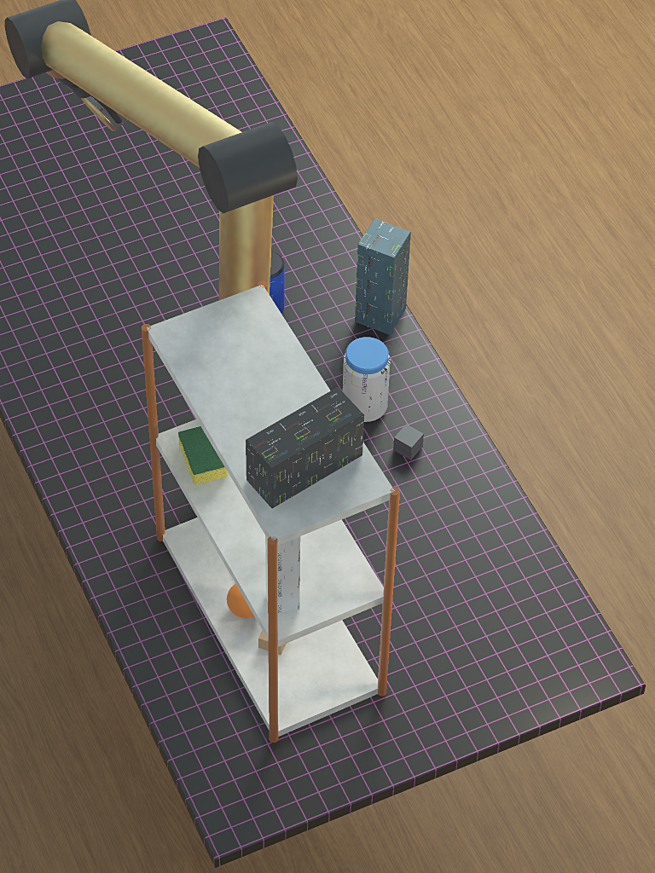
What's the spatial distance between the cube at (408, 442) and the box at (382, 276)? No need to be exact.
0.3 metres
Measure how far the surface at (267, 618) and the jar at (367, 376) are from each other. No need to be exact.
0.6 metres
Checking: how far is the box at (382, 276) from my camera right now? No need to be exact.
4.2 metres
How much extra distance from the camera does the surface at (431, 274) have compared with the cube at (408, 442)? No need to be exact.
1.1 metres
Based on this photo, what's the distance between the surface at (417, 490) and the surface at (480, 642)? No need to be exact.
0.3 metres
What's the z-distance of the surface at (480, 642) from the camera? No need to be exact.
3.9 metres
